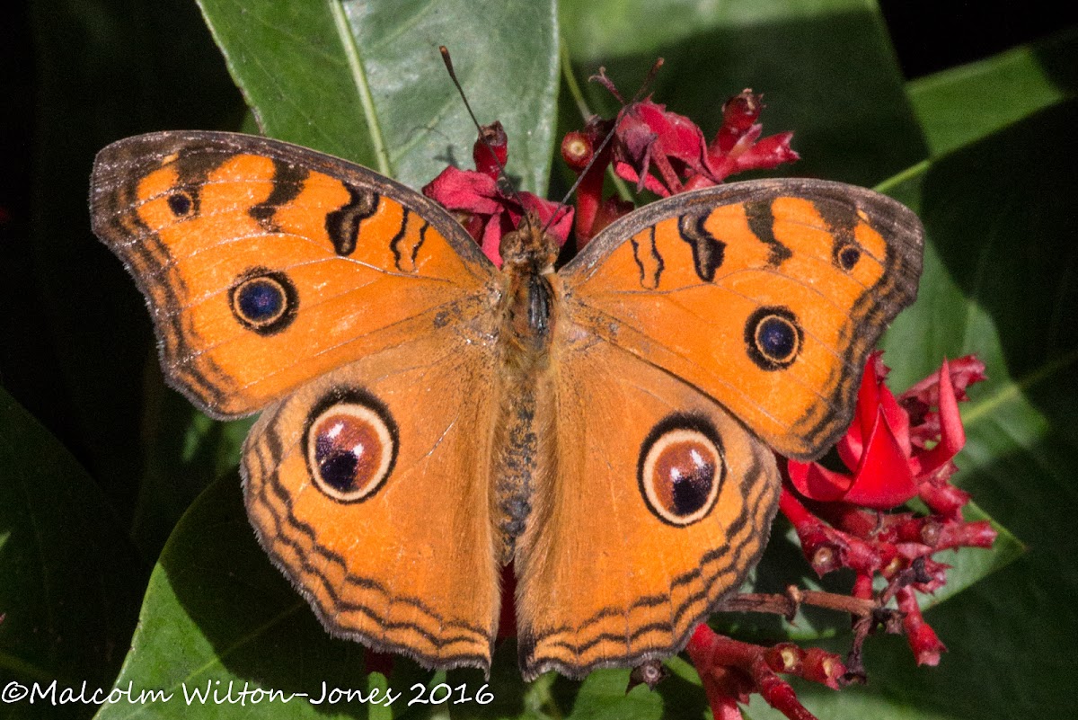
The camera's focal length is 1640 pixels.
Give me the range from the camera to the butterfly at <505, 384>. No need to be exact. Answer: 0.12 m.
